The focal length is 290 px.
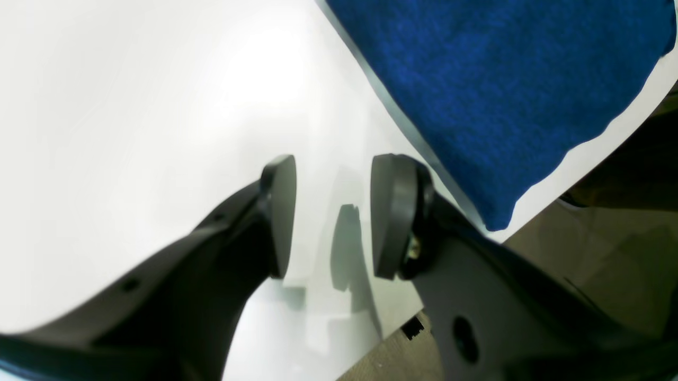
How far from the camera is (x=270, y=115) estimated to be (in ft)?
0.49

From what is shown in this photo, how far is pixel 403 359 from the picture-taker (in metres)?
0.97

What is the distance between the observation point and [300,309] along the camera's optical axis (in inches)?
6.15

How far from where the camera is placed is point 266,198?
0.275 ft

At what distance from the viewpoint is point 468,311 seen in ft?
0.23

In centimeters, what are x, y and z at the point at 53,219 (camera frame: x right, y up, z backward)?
(-13.9, -1.2, -13.5)

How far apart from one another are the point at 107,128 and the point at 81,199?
36 millimetres

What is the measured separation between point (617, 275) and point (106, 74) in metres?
1.66

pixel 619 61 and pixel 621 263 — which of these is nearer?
pixel 619 61

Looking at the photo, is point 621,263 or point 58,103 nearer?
point 58,103

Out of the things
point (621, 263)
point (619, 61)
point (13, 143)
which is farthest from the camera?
point (621, 263)

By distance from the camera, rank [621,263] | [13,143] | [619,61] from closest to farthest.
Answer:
[13,143], [619,61], [621,263]

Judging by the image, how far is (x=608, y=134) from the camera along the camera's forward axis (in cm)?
19.4

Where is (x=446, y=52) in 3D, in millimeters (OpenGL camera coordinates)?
(59, 82, -167)

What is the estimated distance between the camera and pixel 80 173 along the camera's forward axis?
0.448 ft

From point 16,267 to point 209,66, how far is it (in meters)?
0.13

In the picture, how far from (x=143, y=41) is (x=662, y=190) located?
108.8 centimetres

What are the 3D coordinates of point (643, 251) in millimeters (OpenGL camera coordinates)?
(1268, -244, -1196)

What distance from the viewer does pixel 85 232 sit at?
137 mm

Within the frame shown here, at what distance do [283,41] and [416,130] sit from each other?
8.7 cm

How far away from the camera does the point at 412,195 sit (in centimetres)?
8.2

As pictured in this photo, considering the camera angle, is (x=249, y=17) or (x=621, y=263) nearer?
(x=249, y=17)

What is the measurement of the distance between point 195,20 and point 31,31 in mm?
75
